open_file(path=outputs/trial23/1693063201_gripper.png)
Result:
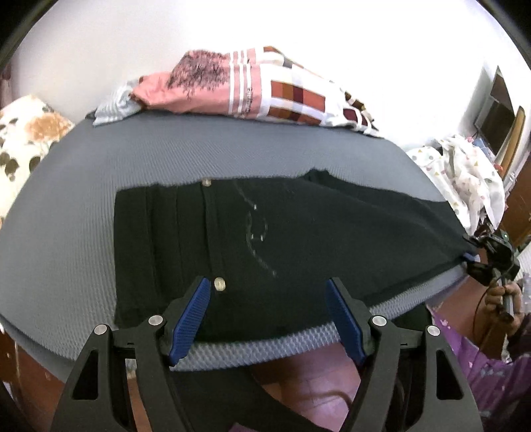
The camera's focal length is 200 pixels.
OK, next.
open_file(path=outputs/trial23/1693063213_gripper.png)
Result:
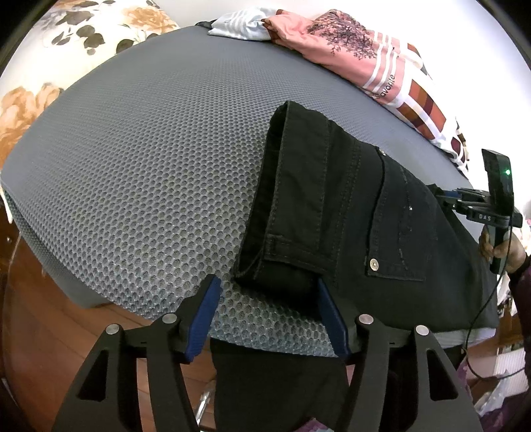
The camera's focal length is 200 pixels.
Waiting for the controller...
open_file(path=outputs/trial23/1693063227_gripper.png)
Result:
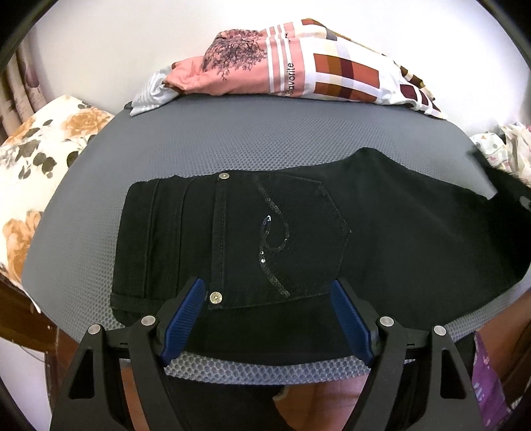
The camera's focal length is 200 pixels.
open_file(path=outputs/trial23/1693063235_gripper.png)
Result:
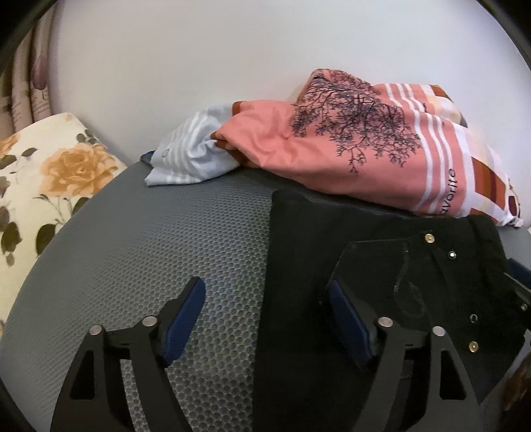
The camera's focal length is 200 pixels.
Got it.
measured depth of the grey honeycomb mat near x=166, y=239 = 0.19 m
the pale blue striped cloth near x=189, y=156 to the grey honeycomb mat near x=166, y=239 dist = 0.12 m
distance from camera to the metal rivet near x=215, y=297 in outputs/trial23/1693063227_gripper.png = 0.15 m
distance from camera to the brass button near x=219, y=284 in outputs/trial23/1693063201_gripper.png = 0.17 m
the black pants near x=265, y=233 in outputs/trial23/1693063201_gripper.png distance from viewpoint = 0.21 m
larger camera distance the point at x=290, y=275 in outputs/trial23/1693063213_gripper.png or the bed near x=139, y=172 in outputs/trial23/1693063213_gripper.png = The bed near x=139, y=172 in outputs/trial23/1693063213_gripper.png
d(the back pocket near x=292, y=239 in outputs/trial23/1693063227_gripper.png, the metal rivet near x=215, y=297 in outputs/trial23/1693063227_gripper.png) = 0.08 m
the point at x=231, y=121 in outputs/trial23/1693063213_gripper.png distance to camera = 0.19 m
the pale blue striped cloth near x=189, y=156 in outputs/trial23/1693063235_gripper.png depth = 0.25 m
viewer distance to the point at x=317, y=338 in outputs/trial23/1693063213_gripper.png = 0.12 m
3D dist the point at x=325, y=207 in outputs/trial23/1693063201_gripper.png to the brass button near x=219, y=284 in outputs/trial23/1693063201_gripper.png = 0.17 m
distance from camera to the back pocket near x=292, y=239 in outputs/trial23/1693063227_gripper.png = 0.17 m
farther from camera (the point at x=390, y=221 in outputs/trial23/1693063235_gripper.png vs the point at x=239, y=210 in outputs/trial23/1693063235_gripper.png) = The point at x=239, y=210 in outputs/trial23/1693063235_gripper.png
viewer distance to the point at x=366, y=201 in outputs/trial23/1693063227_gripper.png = 0.20 m
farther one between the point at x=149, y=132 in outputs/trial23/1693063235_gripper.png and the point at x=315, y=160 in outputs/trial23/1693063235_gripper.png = The point at x=149, y=132 in outputs/trial23/1693063235_gripper.png
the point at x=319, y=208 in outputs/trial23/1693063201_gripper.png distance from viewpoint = 0.26 m
